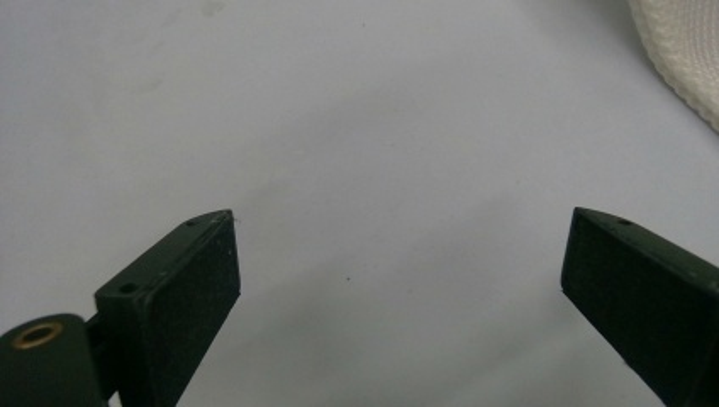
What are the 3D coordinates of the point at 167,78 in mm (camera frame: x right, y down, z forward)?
(-95, -62, 180)

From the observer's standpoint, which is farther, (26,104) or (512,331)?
(26,104)

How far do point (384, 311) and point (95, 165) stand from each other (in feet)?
0.468

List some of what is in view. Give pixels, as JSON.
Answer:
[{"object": "mesh", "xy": [677, 51]}]

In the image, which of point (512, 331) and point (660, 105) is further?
point (660, 105)

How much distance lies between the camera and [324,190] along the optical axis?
14.5 cm

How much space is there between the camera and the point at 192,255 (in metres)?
0.071

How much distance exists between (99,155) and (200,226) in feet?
0.397

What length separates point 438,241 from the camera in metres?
0.131

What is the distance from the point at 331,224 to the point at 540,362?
82 mm

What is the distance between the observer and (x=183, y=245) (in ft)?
0.239

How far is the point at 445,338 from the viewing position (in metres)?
0.118

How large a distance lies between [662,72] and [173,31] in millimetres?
230

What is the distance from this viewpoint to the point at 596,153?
13.9 centimetres

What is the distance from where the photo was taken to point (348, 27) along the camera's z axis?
7.09 inches

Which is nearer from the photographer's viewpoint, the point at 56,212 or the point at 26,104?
the point at 56,212

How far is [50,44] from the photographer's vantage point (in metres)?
0.202

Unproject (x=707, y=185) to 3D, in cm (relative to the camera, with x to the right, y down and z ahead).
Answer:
(12.3, -0.6, 12.9)
